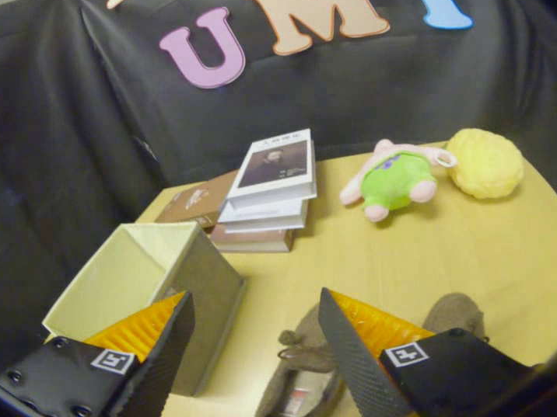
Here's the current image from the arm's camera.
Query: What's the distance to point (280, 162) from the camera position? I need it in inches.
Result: 21.1
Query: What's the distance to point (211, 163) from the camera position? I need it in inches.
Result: 40.6
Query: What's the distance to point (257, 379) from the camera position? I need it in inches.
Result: 10.8
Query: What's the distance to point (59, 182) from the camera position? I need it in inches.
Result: 24.6
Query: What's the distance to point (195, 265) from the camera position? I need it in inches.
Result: 12.5
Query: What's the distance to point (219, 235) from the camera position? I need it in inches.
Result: 19.7
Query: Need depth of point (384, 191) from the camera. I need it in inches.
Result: 16.0
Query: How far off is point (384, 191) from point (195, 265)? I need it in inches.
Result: 12.8
